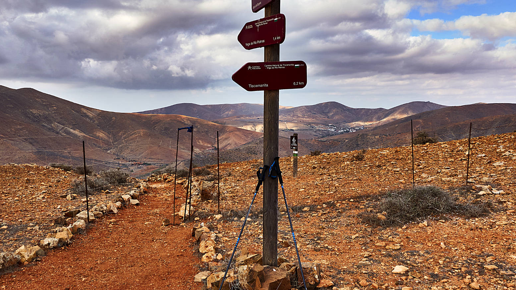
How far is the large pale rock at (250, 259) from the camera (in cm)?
425.4
